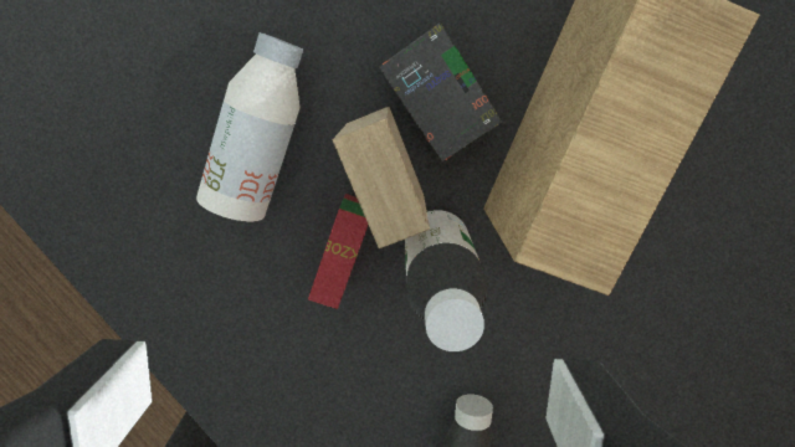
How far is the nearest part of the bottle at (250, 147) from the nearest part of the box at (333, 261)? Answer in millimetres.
~49 millimetres
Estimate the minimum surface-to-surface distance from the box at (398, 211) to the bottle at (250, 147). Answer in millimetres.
~33 millimetres
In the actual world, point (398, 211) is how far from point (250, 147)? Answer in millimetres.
~111 millimetres
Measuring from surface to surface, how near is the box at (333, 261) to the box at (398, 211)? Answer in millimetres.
~5 millimetres
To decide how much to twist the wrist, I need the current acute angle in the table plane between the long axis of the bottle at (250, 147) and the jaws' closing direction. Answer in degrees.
~71 degrees
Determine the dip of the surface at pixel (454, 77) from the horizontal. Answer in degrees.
~0 degrees
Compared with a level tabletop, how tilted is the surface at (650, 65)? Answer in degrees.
~0 degrees
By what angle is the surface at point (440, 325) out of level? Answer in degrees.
~0 degrees
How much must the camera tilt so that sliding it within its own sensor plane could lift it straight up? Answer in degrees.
~73 degrees
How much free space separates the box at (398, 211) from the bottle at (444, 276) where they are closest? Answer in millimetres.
~10 millimetres
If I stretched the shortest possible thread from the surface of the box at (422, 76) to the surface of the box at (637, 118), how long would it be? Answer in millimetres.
~18 millimetres
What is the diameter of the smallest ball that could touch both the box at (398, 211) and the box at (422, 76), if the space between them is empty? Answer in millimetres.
~10 millimetres
